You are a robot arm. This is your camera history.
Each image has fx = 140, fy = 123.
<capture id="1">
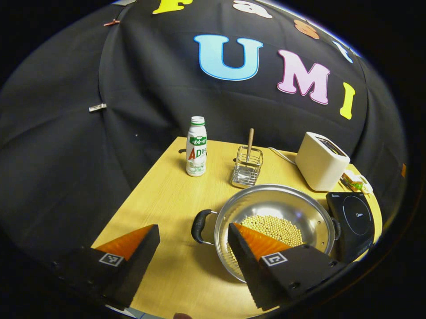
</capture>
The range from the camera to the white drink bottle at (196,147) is 392mm.
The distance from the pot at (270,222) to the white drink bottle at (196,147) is 295mm.
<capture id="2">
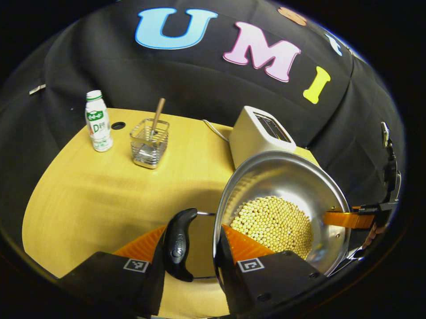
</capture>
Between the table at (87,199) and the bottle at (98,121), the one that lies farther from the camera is the bottle.
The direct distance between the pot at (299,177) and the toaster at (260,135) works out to 156mm.
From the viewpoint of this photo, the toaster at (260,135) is 338mm away.
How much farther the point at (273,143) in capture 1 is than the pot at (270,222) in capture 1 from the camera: 505mm.
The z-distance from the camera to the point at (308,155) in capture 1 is 483mm.
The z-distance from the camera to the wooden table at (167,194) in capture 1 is 353mm.
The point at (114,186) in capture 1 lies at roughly 671mm from the camera.
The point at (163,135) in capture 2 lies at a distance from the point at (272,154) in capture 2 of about 265mm.
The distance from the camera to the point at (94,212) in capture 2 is 202mm.
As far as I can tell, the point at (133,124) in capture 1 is 661mm from the camera.
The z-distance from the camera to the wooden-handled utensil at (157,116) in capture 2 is 351mm.
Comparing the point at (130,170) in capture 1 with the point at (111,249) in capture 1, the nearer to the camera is the point at (111,249) in capture 1.
